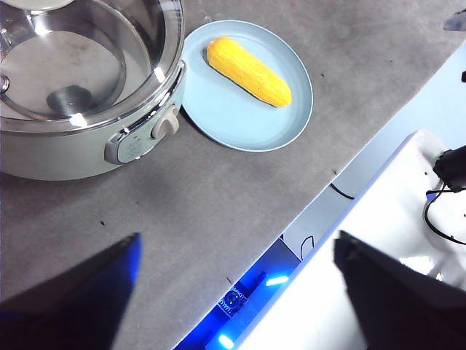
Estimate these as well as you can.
### Estimate the distance between the camera and the corn. (in inches) No need to be exact. Answer in a sentence.
I'd estimate 18 inches.

### I need the width of the corn. (in inches) No need to be exact. Tell me briefly.
Probably around 2 inches.

### how far away is the sage-green steamer from the camera in this shot
(in inches) No need to be exact. Answer in a sentence.
That's 11 inches.

### What depth does the camera see the light-blue plate at in inches? No need to be exact. Tell me briefly.
Close to 18 inches.

### How long is the corn in reality in inches? No need to be exact. Tell me briefly.
close to 5 inches

